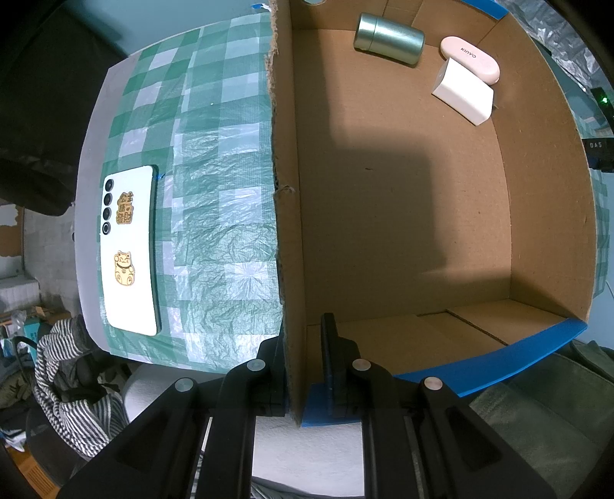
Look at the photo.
What's the depth to the spot at (374, 170), in metres? 0.169 m
What's the z-distance of the spot at (341, 379) from the camera, in metres? 0.073 m
How far is the spot at (338, 116) from where the picture was taken, in metres? 0.166 m
At what distance from the camera does the spot at (383, 322) appear, in metres? 0.169 m
Depth of the spot at (136, 294) from the viewer, in metres? 0.175 m
